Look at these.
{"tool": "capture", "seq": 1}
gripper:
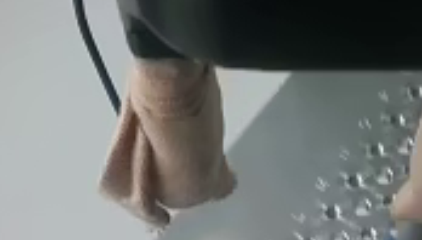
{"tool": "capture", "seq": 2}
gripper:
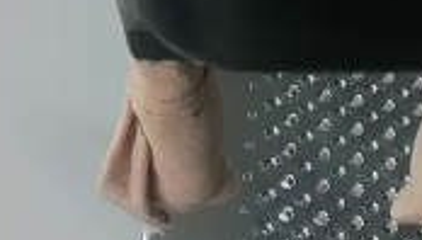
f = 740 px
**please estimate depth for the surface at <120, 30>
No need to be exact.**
It's roughly 456 mm from the lens.

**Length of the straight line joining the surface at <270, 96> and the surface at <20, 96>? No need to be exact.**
Just about 142 mm.

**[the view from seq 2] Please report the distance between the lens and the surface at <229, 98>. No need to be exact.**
Its depth is about 433 mm.

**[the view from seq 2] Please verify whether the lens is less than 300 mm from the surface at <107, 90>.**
no

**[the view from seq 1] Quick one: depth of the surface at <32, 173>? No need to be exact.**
About 1147 mm from the camera.

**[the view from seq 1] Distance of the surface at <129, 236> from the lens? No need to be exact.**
Roughly 1070 mm from the viewpoint.

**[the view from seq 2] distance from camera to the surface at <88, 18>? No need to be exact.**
The camera is 458 mm from the surface at <88, 18>.

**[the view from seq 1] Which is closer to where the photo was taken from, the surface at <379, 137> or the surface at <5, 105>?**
The closer one is the surface at <379, 137>.

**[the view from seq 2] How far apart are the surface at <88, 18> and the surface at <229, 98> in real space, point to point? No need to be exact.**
approx 101 mm

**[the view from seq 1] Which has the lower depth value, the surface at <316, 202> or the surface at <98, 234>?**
That's the surface at <316, 202>.

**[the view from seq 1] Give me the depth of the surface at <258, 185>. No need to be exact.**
It's roughly 355 mm from the lens.

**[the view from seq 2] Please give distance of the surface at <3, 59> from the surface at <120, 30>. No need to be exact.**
My estimate is 69 mm.

